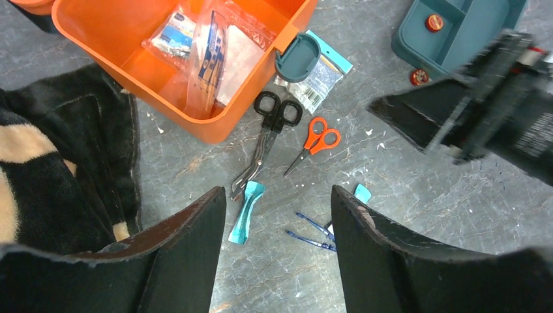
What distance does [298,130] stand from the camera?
36.6cm

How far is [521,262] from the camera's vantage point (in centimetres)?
3.6

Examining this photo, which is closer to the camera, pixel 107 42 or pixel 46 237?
pixel 46 237

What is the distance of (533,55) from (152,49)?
35.8 centimetres

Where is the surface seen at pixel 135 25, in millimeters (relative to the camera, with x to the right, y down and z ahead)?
(-163, -147, 312)

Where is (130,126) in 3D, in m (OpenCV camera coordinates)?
(-0.174, -0.036, 0.325)

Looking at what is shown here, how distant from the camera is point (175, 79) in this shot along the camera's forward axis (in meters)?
0.340

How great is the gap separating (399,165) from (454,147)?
6.25 inches

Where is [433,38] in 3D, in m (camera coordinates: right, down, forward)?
(0.230, -0.178, 0.420)

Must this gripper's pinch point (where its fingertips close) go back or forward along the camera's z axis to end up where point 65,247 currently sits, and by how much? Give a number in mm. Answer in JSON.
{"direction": "forward", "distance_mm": 41}

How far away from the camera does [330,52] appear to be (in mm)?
386

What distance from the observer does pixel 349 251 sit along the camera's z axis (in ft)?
0.352

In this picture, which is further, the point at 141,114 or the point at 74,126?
the point at 141,114

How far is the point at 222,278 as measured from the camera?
0.325m

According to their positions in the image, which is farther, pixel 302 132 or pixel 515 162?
pixel 302 132

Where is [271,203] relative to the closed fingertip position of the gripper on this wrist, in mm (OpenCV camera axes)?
(-10, 38, 198)

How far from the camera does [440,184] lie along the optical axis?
390mm

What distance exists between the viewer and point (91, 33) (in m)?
0.258

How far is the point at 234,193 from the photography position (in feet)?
1.111

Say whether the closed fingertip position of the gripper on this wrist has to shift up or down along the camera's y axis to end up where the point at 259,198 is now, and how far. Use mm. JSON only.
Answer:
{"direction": "down", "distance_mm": 32}

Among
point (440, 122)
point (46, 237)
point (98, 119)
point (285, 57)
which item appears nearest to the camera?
point (46, 237)

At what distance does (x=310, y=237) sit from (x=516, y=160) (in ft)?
0.723

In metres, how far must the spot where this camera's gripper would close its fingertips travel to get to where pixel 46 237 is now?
0.161

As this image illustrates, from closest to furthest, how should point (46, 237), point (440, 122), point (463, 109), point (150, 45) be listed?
point (46, 237)
point (463, 109)
point (440, 122)
point (150, 45)

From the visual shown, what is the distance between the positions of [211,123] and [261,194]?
0.131 metres

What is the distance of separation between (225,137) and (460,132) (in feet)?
0.785

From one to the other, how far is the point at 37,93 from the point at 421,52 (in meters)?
0.494
